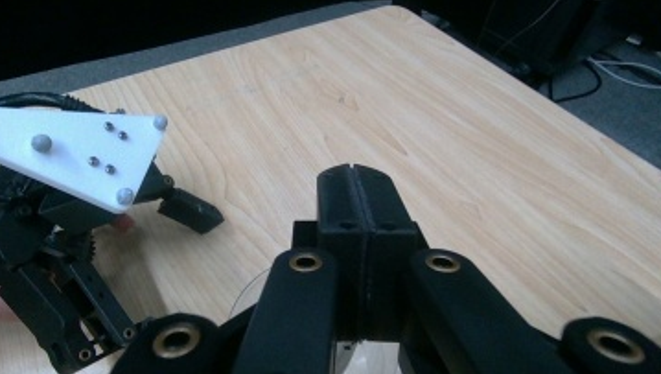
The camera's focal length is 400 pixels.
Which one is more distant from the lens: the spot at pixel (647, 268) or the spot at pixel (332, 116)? The spot at pixel (332, 116) is farther.
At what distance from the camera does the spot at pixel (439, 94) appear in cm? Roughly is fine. About 43 cm.
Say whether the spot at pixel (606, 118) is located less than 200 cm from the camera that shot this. Yes
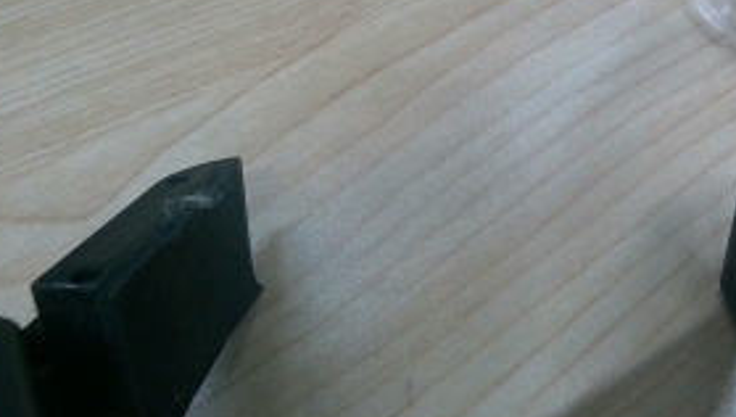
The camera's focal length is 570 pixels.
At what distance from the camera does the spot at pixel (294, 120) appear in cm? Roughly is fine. About 12 cm.
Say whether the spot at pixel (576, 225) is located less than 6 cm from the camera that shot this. No
